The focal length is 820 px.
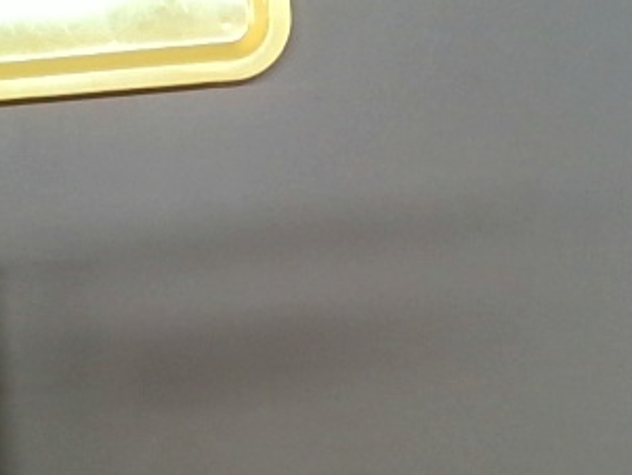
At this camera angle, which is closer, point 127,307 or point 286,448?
point 127,307

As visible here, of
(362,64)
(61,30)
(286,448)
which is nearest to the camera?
(61,30)

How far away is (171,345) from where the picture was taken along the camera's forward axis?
0.560m

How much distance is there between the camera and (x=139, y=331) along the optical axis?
0.554m

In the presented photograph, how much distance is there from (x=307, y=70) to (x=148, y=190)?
133 mm

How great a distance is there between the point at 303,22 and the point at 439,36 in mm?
91

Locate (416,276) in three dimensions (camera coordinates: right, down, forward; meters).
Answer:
(0.067, 0.026, 0.579)

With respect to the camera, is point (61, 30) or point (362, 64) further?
point (362, 64)

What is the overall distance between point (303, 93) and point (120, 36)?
0.416ft

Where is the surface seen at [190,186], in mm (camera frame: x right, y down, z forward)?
(-86, -35, 543)

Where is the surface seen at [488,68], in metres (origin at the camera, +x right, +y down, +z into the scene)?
(0.112, -0.113, 0.562)

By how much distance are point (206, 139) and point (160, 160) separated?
0.112 ft

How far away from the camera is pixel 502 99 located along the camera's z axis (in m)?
0.567

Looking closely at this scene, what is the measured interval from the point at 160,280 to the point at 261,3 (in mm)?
196

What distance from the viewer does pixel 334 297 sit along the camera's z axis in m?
0.572

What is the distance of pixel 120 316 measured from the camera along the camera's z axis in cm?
55.0

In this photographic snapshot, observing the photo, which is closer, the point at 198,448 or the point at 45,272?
the point at 45,272

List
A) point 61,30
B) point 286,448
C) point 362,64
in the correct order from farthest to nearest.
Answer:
point 286,448, point 362,64, point 61,30

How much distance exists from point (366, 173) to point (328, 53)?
3.31 inches

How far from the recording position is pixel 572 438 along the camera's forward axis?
0.618m

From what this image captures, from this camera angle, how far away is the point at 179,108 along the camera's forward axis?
0.533 metres

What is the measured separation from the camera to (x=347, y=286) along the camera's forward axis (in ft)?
1.878

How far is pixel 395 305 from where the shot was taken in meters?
0.580
